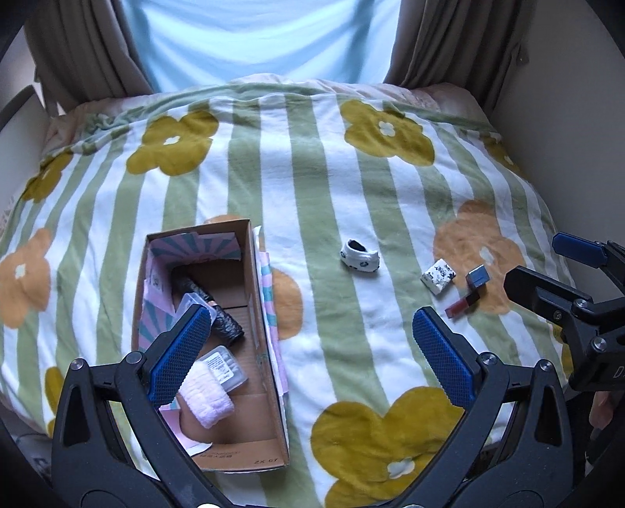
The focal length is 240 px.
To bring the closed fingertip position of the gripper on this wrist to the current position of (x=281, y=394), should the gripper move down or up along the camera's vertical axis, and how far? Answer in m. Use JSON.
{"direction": "down", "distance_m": 0.126}

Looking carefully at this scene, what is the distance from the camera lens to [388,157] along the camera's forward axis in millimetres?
502

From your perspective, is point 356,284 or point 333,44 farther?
point 333,44

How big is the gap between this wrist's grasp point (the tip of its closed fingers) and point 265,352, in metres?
0.141

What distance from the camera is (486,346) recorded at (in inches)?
12.43

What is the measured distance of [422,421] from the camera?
0.791 ft

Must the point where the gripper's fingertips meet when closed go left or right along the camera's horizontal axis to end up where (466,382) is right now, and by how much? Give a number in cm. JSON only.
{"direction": "right", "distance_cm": 5.1}

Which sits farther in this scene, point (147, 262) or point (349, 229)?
point (349, 229)

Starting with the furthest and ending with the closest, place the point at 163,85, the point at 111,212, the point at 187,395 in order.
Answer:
the point at 163,85 > the point at 111,212 > the point at 187,395

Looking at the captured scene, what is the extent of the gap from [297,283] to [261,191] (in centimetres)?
20.0

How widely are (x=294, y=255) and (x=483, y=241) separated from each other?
16.65 inches

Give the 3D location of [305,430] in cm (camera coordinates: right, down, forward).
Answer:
(-1.0, 26.3, 25.7)

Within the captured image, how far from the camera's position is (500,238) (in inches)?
17.90

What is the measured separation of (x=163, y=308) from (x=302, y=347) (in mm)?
214

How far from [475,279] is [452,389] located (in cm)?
41.0

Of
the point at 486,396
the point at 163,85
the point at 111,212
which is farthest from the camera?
the point at 163,85

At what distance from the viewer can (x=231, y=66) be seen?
0.761m

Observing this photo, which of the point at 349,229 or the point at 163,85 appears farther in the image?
the point at 163,85

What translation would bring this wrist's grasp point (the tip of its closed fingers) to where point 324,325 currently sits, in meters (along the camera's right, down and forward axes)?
(0.019, 0.096, 0.225)

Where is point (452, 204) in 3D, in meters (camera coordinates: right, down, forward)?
(0.316, -0.082, 0.476)

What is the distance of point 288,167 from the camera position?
47.7 centimetres

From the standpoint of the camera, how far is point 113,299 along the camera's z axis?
12.20 inches

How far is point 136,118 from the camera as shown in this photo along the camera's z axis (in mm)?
552

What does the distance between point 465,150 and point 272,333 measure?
0.637 m

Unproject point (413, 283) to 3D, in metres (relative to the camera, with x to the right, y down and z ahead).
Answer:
(0.183, 0.077, 0.406)

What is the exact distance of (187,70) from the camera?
2.322ft

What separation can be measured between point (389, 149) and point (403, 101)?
292 millimetres
